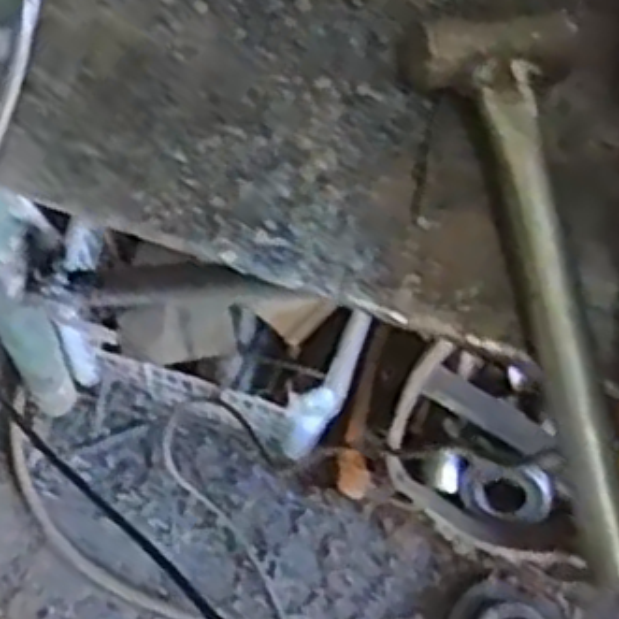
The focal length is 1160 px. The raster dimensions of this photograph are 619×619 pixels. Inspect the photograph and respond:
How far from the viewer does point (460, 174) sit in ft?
1.706

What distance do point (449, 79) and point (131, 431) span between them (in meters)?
0.904

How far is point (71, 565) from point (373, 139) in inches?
35.87

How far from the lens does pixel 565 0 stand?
55.8 cm

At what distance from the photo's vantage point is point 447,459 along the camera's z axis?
3.983 ft

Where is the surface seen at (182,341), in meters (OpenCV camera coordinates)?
(-0.134, 0.033, 1.216)

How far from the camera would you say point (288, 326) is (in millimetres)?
1168

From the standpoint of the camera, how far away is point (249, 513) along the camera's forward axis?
1.329 metres

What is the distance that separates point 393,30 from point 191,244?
0.140 metres

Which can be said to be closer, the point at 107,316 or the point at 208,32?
the point at 208,32

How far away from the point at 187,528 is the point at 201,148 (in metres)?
0.890

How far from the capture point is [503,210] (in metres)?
0.503

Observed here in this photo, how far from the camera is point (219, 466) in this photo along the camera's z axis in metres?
1.337

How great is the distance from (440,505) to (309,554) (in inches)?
7.47

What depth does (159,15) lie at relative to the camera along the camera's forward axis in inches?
20.40

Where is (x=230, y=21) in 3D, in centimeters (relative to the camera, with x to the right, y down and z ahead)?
(-3.5, -12.8, 52.2)

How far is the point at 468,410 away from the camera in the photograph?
3.980 ft

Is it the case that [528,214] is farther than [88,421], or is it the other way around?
[88,421]

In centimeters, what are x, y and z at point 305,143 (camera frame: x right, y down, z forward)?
(-0.2, -7.2, 50.8)

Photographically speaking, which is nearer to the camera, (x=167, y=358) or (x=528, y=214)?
(x=528, y=214)

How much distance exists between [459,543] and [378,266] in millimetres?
867
